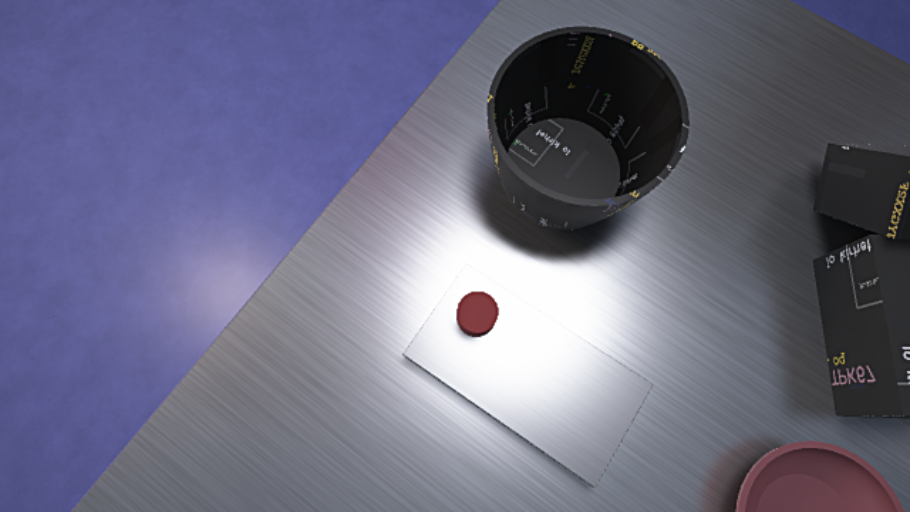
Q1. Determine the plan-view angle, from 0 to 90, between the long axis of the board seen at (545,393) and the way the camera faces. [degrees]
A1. around 57 deg

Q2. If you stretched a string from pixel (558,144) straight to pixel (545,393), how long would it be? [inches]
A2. around 6.5 inches

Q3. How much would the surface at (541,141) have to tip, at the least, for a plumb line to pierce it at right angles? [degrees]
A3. around 0 deg

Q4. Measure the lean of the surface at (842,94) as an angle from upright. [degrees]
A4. around 90 deg

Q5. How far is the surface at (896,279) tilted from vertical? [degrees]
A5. around 90 deg

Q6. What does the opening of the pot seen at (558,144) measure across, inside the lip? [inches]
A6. around 4.0 inches

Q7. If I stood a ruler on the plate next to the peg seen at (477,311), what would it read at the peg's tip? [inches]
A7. around 0.7 inches

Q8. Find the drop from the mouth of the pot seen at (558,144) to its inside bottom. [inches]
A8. around 2.9 inches

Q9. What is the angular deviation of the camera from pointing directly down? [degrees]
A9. around 16 deg

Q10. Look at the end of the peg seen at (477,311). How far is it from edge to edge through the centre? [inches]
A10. around 1.0 inches

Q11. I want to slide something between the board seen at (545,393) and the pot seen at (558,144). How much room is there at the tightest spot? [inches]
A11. around 1.9 inches

